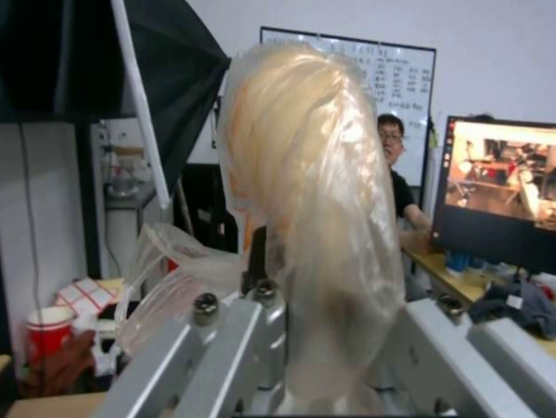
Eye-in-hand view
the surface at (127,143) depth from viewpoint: 2.181 meters
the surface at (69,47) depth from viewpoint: 0.762 meters
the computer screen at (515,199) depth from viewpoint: 0.969 meters
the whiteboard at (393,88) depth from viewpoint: 2.374 meters
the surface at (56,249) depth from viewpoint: 0.987 meters
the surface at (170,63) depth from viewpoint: 1.031 meters
